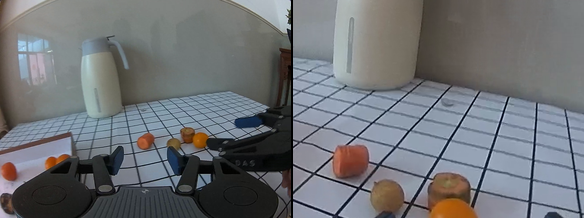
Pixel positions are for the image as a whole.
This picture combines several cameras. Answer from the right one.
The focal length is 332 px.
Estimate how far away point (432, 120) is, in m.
0.404
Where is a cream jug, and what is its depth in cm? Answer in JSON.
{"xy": [380, 16], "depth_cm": 41.3}
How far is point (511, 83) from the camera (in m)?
0.531
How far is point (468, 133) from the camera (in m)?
0.385
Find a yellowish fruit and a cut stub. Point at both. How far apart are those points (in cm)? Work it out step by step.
Yellowish fruit: pixel (387, 195), depth ~ 23.2 cm
Cut stub: pixel (449, 188), depth ~ 24.6 cm
Difference in the image plane ~ 4.5 cm
Depth difference = 24.6 - 23.2 = 1.4 cm
Total distance = sqrt(difference in the image plane**2 + depth difference**2) = sqrt(4.5**2 + 1.4**2) = 4.7 cm
